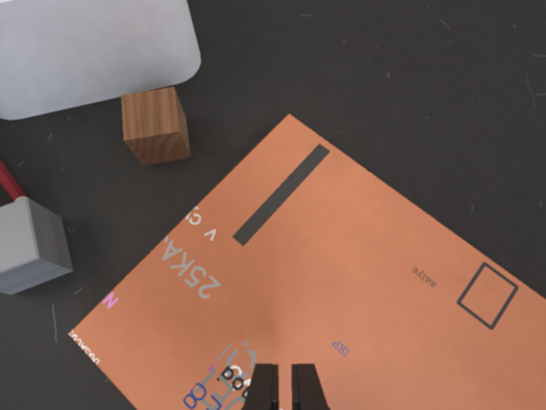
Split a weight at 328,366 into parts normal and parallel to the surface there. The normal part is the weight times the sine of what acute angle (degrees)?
~90°.
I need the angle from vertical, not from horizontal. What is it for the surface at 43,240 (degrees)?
~0°.
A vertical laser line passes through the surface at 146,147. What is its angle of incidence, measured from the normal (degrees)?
~90°.
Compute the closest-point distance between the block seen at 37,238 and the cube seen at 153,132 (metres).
~0.057 metres.
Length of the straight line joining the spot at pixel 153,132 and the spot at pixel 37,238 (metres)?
~0.082 metres.
